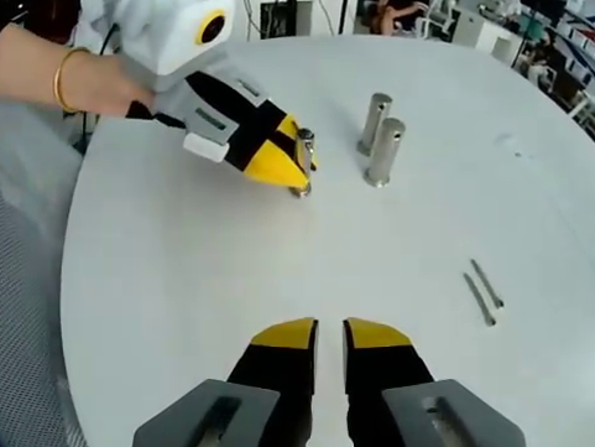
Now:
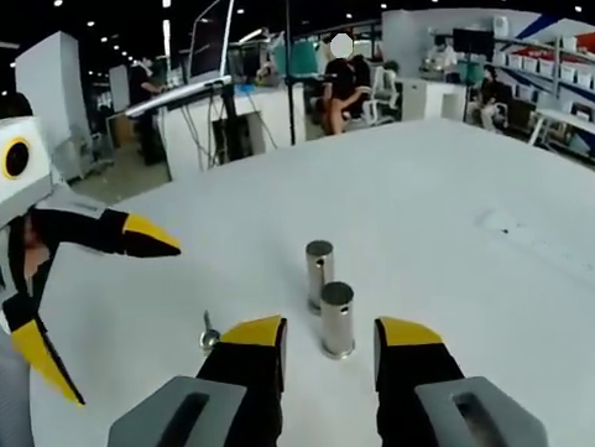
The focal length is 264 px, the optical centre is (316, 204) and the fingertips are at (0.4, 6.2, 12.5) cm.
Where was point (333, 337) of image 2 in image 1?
[376, 164]
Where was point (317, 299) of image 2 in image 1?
[369, 141]
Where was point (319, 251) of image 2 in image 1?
[382, 99]
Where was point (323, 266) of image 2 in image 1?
[382, 111]
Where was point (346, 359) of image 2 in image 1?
[383, 188]
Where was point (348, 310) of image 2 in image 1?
[399, 137]
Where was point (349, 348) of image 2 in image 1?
[384, 179]
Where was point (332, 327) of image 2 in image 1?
[378, 155]
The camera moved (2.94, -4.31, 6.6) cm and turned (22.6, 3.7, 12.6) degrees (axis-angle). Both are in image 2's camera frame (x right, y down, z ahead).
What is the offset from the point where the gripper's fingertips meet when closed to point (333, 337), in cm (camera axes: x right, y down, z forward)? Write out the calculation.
In image 1: (376, 164)
Lens distortion: too large to triangulate
Depth by eye: about 15.3 cm
Right of the camera: about 1.0 cm
Down from the camera: about 8.5 cm
Offset = (right, down, depth) - fingertips = (1.0, 8.5, 15.3) - (0.4, 6.2, 12.5) = (0.6, 2.3, 2.8) cm
Between the fingers? no
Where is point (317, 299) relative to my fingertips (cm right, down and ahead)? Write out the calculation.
In image 1: (369, 141)
Lens distortion: too large to triangulate
Depth by eye: about 19.3 cm
Right of the camera: about 0.0 cm
Down from the camera: about 7.3 cm
Offset = (right, down, depth) - fingertips = (0.0, 7.3, 19.3) - (0.4, 6.2, 12.5) = (-0.4, 1.1, 6.8) cm
Between the fingers? no
